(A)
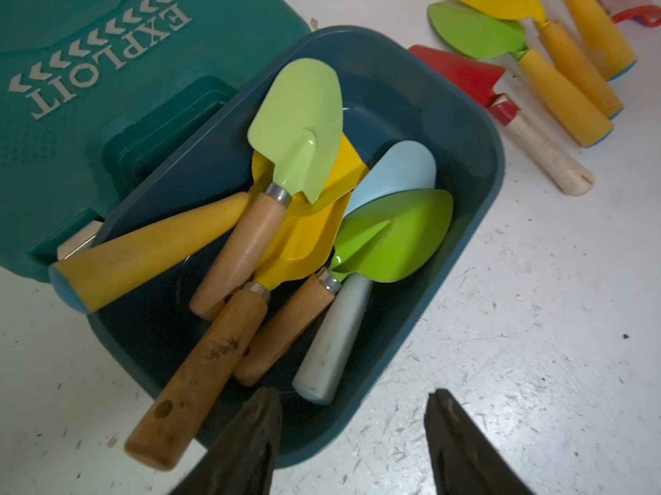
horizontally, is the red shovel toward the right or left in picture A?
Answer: Right.
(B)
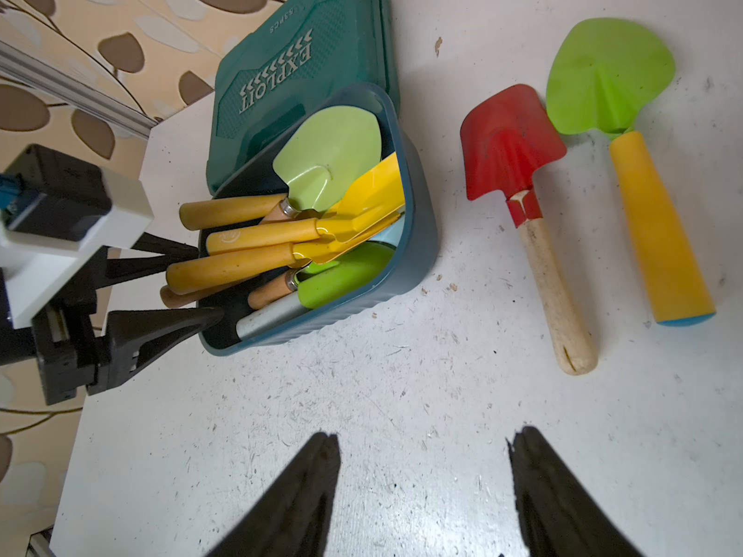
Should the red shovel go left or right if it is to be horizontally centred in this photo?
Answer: Left.
